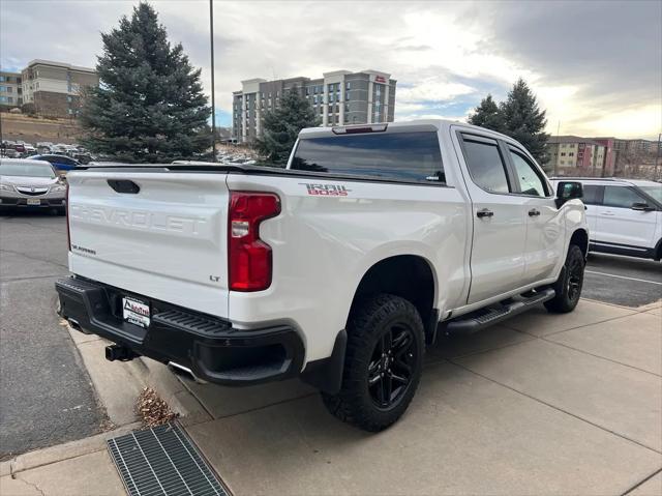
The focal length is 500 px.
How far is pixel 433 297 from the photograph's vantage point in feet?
11.5

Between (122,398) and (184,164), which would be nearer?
(184,164)

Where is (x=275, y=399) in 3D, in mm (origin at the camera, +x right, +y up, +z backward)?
(-398, -1087, -3600)

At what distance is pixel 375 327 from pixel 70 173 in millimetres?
2226

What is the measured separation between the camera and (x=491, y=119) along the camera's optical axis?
26.9 meters

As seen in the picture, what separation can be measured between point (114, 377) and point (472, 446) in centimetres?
270

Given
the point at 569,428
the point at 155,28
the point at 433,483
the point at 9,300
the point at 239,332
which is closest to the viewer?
the point at 239,332

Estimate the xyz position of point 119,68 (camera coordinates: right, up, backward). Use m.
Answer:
(-6.94, 5.87, -16.39)

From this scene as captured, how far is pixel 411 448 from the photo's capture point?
301 centimetres

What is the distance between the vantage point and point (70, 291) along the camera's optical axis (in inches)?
123

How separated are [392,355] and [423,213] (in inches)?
36.8

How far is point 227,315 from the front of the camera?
2.30 metres

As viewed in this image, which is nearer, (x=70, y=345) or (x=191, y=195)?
(x=191, y=195)

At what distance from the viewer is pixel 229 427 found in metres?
3.18

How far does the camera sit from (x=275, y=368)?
240cm

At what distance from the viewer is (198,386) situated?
3.68 m

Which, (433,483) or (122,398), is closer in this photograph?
(433,483)

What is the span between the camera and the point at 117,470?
272 centimetres

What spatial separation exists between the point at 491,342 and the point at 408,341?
2113 millimetres

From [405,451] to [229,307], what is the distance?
1480 millimetres

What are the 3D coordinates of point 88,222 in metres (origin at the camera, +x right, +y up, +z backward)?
(-1.53, 0.16, -3.15)

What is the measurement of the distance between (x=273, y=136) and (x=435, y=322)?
15.9m

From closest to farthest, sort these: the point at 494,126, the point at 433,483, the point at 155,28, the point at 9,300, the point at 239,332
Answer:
the point at 239,332
the point at 433,483
the point at 9,300
the point at 155,28
the point at 494,126
